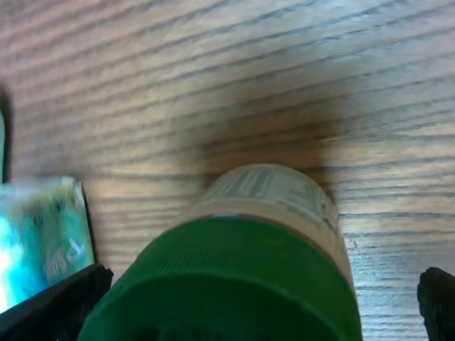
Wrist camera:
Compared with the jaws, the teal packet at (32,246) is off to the left.
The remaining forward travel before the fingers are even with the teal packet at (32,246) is 2.2 centimeters.
